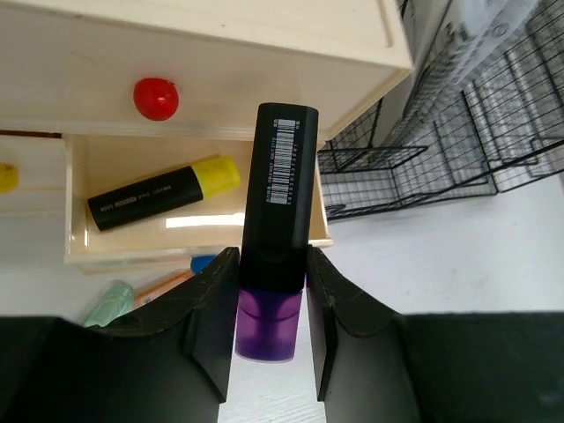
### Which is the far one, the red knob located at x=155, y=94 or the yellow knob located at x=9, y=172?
the yellow knob

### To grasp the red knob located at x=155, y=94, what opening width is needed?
1.8 centimeters

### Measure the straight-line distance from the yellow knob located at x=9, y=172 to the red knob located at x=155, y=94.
10.8 centimeters

